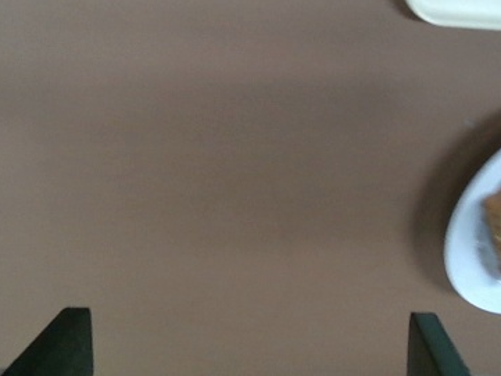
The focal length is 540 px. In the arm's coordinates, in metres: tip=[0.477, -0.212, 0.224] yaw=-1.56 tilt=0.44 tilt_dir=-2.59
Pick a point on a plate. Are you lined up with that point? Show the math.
Plate: at (469, 278)
Spot straight below the gripper: (187, 84)
Offset right in the image: about 0.228 m
Offset up in the image: about -0.199 m
Image right, in the arm's axes = (cos(yaw), sin(yaw)) = (cos(-1.56), sin(-1.56)) = (0.011, -1.000)
Image up, in the arm's axes = (-sin(yaw), cos(yaw)) = (1.000, 0.011)
Move = offset right * image right + offset up * image up = 0.228 * (0.011, -1.000) + (-0.199) * (1.000, 0.011) = (-0.196, -0.230) m
Target = tip + move = (0.477, -0.212) + (-0.196, -0.230) = (0.281, -0.442) m
Distance to move = sqrt((-0.196)^2 + (-0.230)^2) = 0.302 m
Lined up (within 0.02 m)? 0.302 >= 0.02, so no
